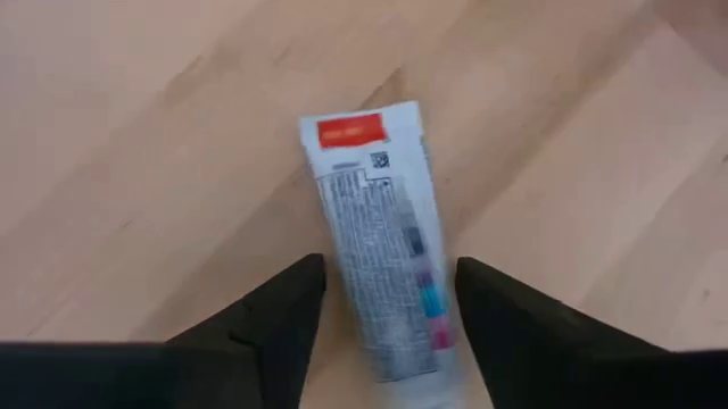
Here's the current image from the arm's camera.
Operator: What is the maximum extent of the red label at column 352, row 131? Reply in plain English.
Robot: I make the red label at column 352, row 131 about 0.7 in.
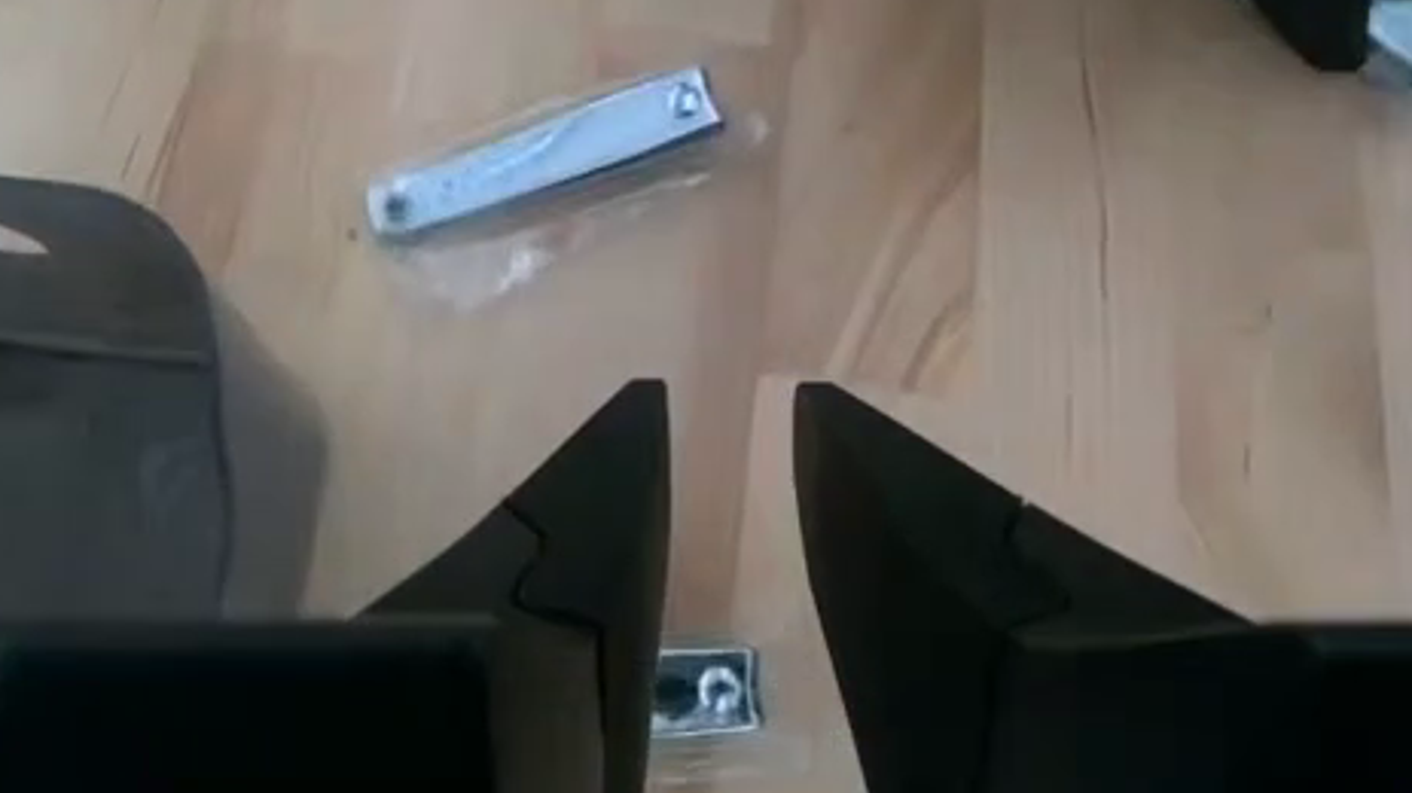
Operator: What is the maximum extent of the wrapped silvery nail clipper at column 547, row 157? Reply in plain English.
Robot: I make the wrapped silvery nail clipper at column 547, row 157 about 3.2 in.
